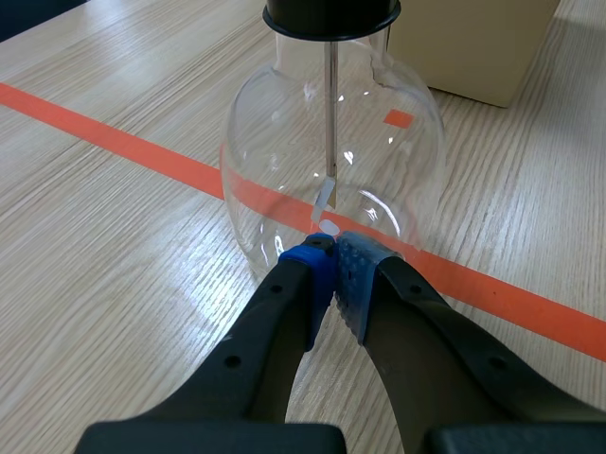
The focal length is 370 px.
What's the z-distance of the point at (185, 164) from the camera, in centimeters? approximately 24.1 cm
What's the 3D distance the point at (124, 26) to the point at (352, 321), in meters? approximately 0.394 m
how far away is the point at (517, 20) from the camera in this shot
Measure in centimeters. approximately 22.5 cm
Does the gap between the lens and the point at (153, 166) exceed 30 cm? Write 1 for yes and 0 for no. 0
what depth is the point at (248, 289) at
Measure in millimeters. approximately 184 mm
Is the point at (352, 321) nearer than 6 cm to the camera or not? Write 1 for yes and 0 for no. 0
